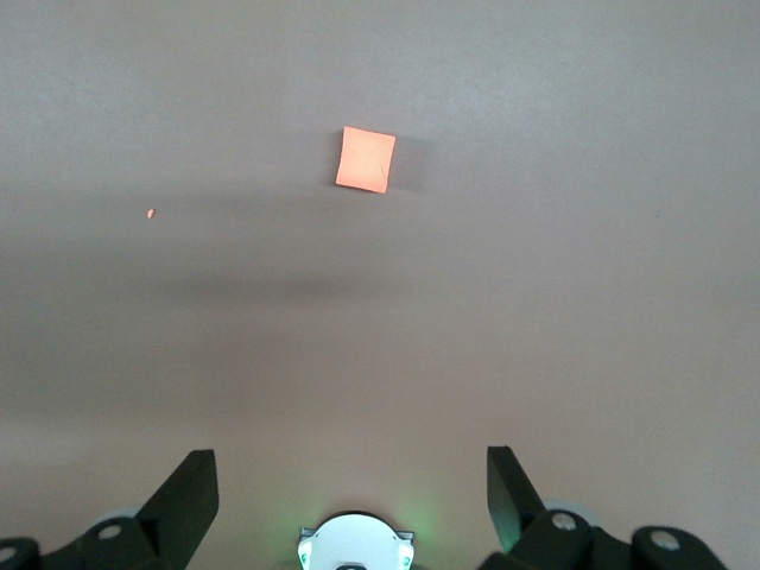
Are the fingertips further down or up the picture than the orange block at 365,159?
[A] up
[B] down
[B] down
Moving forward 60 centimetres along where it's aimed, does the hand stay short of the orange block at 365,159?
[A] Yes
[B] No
[B] No
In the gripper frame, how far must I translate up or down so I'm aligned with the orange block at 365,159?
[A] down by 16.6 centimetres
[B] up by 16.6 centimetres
[B] up by 16.6 centimetres
